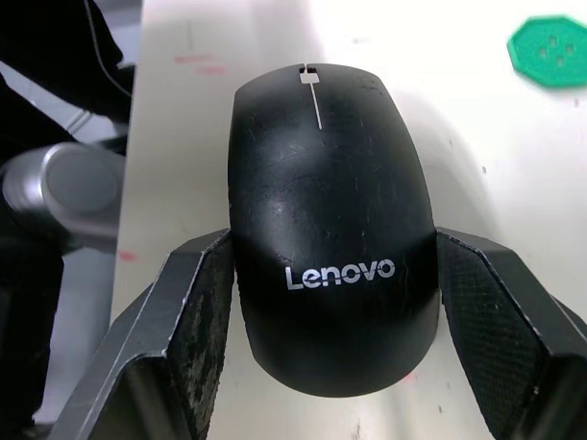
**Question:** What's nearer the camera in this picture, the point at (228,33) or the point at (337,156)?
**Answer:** the point at (337,156)

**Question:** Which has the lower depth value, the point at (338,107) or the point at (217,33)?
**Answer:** the point at (338,107)

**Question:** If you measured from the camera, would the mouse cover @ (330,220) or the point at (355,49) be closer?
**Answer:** the mouse cover @ (330,220)

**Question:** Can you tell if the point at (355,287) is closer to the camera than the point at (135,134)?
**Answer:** yes

